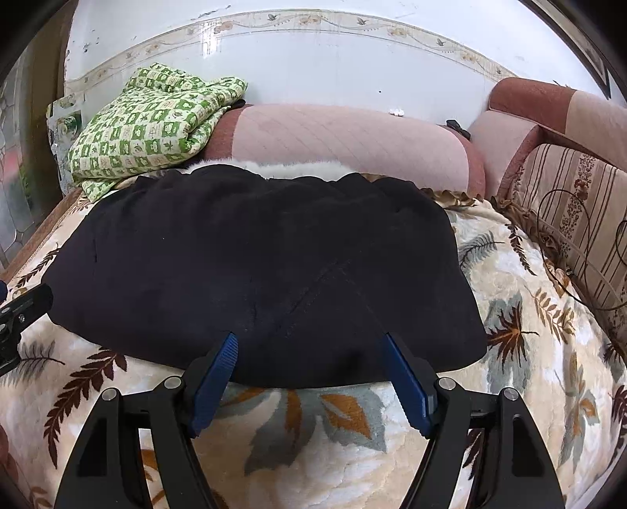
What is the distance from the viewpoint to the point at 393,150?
49.8 centimetres

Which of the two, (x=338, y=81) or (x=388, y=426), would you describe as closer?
(x=388, y=426)

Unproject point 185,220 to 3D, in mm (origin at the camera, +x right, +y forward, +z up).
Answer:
(-100, 173, 40)

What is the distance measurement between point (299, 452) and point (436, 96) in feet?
3.274

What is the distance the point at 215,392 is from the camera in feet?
0.263

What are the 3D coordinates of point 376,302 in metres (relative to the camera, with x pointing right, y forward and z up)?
(0.045, 0.156, -0.021)

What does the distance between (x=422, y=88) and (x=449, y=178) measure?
0.413 metres

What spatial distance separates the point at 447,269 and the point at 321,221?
117 millimetres

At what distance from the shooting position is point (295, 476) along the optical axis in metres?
0.122

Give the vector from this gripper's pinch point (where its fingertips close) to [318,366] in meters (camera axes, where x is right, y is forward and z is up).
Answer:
(0.004, 0.015, -0.025)

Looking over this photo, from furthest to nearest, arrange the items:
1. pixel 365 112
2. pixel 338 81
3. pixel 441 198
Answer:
pixel 338 81 > pixel 365 112 > pixel 441 198

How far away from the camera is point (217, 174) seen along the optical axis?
24.0cm

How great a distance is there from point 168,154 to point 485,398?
596mm

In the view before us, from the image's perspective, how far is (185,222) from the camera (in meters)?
0.172

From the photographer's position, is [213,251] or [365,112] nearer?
[213,251]

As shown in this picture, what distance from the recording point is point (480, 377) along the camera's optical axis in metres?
0.181

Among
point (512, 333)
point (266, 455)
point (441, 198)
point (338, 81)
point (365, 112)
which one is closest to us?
point (266, 455)

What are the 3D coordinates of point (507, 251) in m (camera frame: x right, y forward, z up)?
(0.400, 0.367, 0.039)

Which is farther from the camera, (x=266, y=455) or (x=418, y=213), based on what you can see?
(x=418, y=213)

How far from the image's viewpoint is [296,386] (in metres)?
0.157

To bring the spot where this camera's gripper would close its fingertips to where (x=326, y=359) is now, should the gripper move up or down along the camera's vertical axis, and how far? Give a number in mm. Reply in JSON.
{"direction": "down", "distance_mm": 19}

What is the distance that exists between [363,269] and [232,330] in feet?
0.317

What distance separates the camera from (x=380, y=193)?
25.1cm

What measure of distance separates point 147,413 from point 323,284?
125 millimetres

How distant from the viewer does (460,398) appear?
0.198 feet

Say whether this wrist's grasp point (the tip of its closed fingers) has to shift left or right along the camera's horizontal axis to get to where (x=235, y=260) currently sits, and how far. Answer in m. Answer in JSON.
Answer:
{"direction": "left", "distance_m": 0.052}

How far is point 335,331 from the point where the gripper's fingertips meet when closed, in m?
0.022
